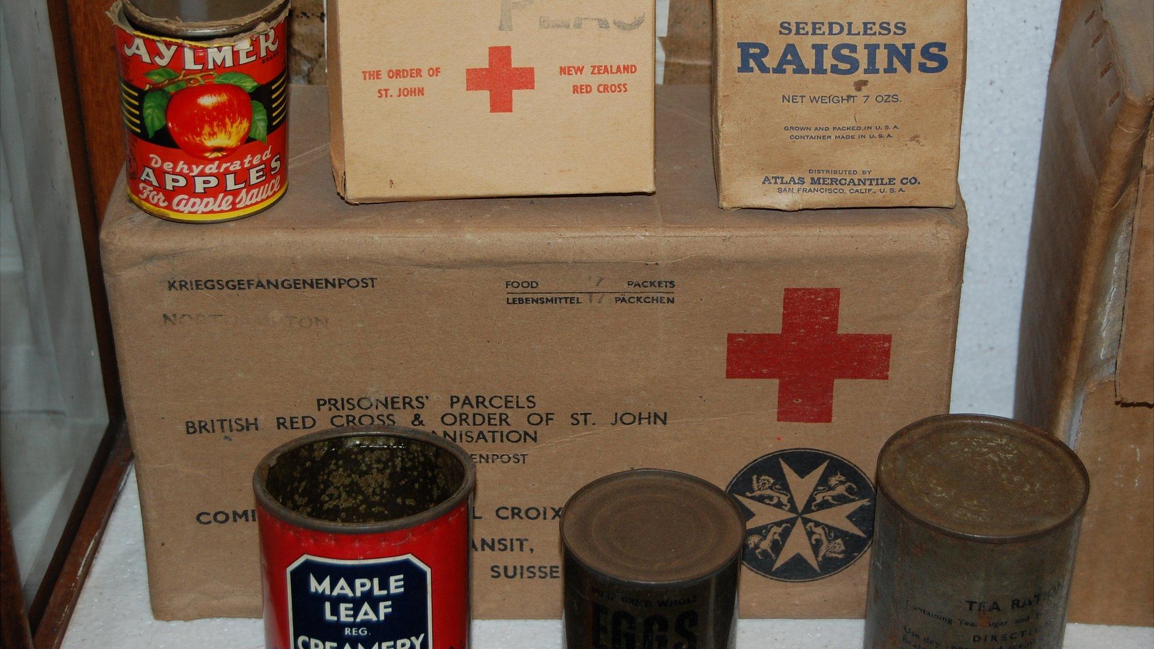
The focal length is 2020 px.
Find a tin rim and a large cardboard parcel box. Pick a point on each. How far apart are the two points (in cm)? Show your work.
Tin rim: pixel (373, 525), depth ≈ 76.6 cm
Large cardboard parcel box: pixel (536, 364), depth ≈ 84.8 cm
Offset across the image ≈ 8.5 cm
Depth offset = 84.8 − 76.6 = 8.2 cm
Distance = √(offset across the image² + depth offset²) = √(8.5² + 8.2²) = 11.8 cm
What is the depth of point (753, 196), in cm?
83.2
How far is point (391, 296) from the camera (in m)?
0.83
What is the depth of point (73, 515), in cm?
96.0
